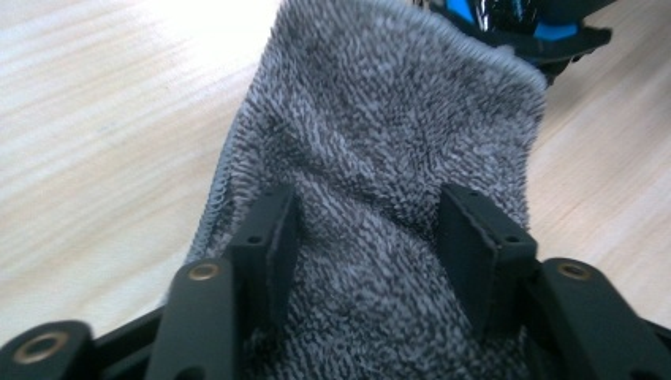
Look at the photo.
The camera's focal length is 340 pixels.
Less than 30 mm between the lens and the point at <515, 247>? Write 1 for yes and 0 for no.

0

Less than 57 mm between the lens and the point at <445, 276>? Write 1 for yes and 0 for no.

0

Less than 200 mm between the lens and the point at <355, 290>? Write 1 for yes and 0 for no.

1

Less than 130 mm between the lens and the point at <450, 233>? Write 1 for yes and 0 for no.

1

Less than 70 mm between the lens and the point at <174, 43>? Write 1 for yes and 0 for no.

0

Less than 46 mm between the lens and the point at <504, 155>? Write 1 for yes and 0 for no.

0

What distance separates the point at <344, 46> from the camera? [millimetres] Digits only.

94

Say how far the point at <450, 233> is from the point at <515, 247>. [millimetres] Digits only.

19

